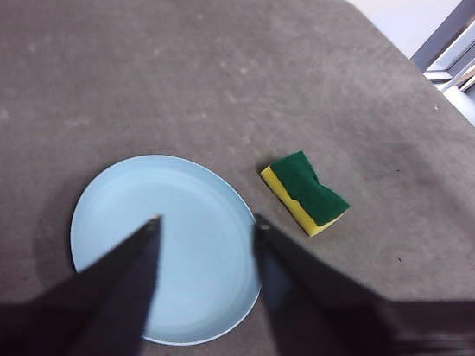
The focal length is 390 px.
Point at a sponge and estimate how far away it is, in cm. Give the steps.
Position in the image: (315, 206)
Endpoints: (278, 159), (331, 223)
Apparent size = sqrt((331 - 278)^2 + (223 - 159)^2) = 83 px
Physical size ≈ 10.2 cm
Depth = focal length * physical size / apparent size = 390 * 10.2 / 83 = 47.9 cm
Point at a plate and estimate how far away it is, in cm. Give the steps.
Position in the image: (207, 287)
Endpoints: (100, 174), (243, 318)
Apparent size = sqrt((243 - 100)^2 + (318 - 174)^2) = 203 px
Physical size ≈ 20.6 cm
Depth = focal length * physical size / apparent size = 390 * 20.6 / 203 = 39.6 cm
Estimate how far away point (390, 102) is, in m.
0.817
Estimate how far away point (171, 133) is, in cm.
52.0
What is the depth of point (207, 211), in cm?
45.5
